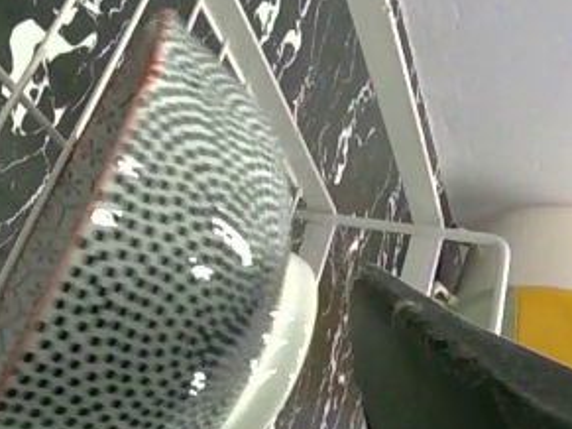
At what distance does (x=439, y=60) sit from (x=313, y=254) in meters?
0.419

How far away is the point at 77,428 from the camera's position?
0.380ft

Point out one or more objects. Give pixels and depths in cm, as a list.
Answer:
- dotted bowl (142,327): 11.4 cm

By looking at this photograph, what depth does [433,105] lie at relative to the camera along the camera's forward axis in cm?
81.2

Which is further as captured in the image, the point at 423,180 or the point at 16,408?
the point at 423,180

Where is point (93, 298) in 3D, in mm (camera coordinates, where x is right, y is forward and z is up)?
(-28, 110, -12)

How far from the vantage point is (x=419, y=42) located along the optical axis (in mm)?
734

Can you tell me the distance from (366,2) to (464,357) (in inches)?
7.19

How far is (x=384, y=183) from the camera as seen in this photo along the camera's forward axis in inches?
27.32

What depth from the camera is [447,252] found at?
0.963 meters

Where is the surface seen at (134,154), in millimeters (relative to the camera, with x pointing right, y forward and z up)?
(-23, 114, 9)

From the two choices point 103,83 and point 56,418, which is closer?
point 56,418

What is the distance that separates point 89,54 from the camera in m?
0.288

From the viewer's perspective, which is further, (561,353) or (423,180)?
(561,353)

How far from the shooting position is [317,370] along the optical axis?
579 mm

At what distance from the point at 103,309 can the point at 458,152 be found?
0.798 metres

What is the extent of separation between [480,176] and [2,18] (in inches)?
28.81

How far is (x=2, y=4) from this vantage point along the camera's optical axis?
242 millimetres
